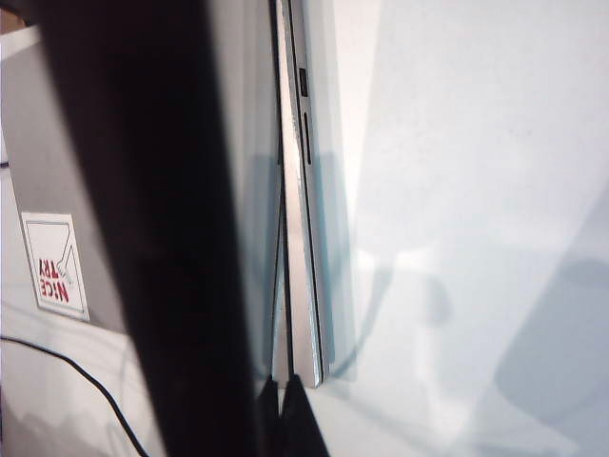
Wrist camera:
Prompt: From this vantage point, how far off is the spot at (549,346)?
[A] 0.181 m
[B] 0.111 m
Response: A

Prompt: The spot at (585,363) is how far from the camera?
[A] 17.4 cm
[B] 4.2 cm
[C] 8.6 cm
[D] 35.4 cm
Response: A

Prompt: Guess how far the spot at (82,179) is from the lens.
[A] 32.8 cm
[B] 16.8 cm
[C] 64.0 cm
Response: A

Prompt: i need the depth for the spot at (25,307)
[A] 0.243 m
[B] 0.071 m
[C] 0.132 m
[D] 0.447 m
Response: D

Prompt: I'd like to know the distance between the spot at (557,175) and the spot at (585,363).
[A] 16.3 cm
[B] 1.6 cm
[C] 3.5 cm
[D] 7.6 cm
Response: D

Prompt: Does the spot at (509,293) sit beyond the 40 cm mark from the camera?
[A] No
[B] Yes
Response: A

